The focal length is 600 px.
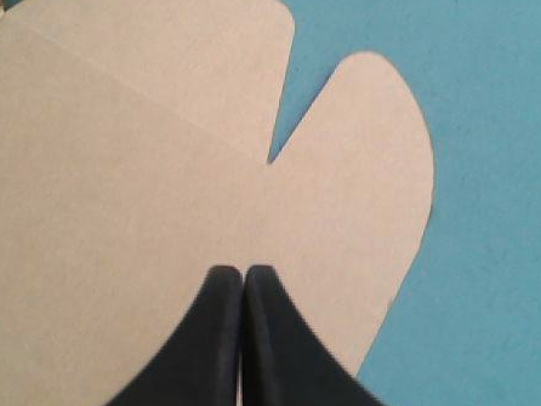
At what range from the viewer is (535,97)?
1.282 ft

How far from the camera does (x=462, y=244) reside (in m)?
0.369

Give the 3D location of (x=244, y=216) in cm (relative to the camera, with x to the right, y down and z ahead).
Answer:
(-1.5, 0.8, 35.3)

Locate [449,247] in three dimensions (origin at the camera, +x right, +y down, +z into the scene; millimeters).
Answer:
(106, 26, 368)

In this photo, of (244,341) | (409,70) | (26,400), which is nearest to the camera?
(244,341)

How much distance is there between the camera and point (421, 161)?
374mm

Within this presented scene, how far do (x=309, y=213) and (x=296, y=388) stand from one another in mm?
281

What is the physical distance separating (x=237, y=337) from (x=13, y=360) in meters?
0.270

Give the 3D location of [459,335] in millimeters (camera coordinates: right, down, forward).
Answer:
(107, 75, 360)

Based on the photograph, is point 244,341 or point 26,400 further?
point 26,400

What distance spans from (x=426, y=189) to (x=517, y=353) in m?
0.104

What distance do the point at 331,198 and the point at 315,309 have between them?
6.5cm

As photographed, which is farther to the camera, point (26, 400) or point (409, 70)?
point (409, 70)

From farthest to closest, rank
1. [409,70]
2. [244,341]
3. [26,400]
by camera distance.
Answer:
[409,70], [26,400], [244,341]

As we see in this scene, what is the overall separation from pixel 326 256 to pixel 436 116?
11.3 centimetres

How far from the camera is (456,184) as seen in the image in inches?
14.74

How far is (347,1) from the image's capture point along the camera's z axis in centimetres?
38.3

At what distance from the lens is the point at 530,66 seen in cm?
39.4

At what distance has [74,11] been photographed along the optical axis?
357mm

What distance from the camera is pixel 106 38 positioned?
1.172ft

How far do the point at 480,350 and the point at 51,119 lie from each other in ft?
0.925

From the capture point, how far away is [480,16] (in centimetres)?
39.4

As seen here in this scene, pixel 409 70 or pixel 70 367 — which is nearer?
pixel 70 367
